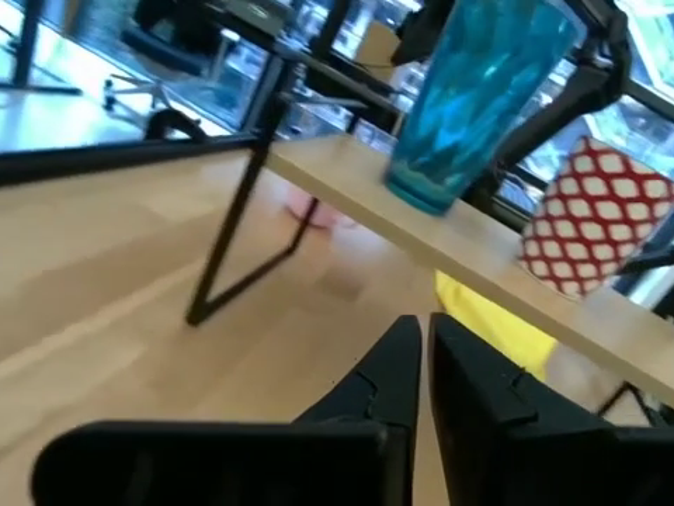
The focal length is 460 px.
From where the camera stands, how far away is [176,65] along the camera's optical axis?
314.8cm

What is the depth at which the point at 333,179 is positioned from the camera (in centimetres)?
31.4

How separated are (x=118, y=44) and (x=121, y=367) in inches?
141.06

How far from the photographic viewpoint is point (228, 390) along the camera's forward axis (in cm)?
31.3

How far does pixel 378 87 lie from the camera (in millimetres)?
1143

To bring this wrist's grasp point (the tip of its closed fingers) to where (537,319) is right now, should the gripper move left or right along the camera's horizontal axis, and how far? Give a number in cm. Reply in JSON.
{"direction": "right", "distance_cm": 10.7}

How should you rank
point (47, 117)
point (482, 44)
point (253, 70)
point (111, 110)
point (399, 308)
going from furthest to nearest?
point (253, 70)
point (111, 110)
point (47, 117)
point (399, 308)
point (482, 44)

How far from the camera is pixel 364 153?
1.402 ft

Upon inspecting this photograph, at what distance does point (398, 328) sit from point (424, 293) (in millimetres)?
528

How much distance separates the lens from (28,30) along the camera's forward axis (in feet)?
9.669

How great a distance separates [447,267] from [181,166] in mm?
436

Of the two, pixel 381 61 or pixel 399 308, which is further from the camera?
pixel 381 61

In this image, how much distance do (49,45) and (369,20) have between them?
114.44 inches

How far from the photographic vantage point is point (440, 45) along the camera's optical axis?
31.7cm

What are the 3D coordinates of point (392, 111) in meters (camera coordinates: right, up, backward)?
(0.134, 0.335, -1.075)

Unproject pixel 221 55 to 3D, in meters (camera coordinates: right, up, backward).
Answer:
(-0.801, 1.382, -3.283)

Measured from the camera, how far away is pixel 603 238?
1.016 feet

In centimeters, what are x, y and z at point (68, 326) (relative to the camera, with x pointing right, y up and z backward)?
(-16.9, -4.7, -30.4)

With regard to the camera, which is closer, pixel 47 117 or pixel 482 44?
pixel 482 44

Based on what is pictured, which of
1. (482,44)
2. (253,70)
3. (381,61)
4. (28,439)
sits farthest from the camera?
(253,70)

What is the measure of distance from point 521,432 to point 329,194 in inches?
9.94

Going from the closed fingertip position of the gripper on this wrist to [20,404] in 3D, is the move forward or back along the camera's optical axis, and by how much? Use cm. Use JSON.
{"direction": "forward", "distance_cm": 14.0}

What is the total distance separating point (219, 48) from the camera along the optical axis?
314.5 centimetres

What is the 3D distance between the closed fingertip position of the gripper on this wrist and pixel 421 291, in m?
0.512

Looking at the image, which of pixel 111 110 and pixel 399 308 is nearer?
pixel 399 308

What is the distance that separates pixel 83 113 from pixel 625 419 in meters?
3.112

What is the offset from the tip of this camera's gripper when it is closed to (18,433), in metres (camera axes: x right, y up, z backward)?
(-0.175, -0.067, -0.127)
